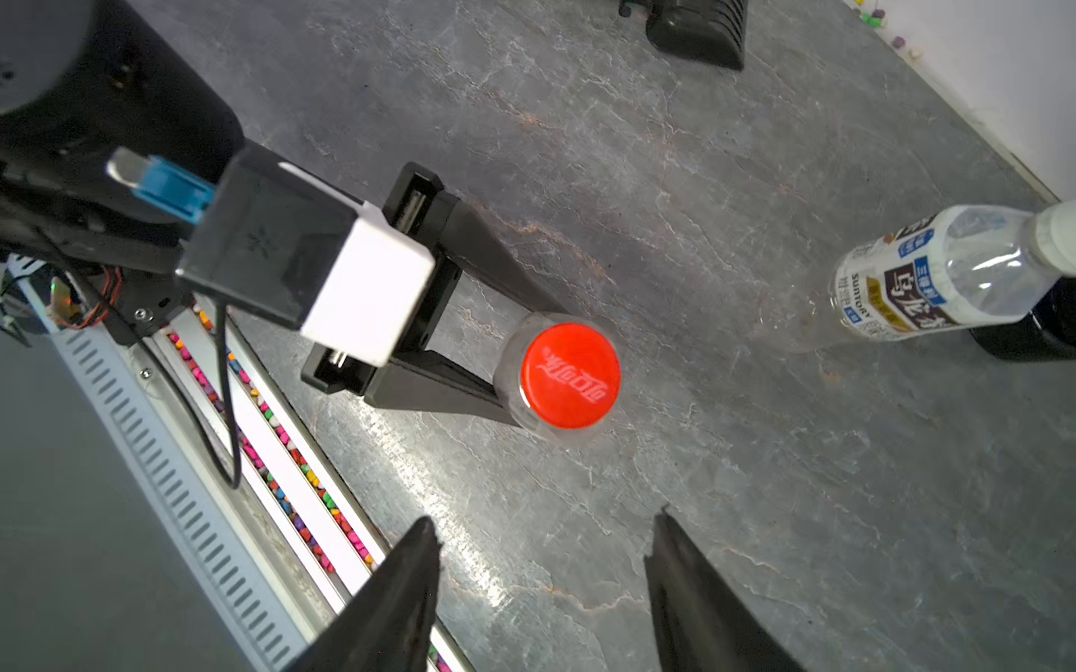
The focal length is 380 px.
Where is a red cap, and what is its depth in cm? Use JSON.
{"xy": [569, 376], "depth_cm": 10.9}
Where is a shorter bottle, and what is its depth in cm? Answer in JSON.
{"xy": [965, 269], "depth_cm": 19.5}
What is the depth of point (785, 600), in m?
0.330
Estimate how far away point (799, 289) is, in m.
0.370
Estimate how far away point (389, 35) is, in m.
0.400
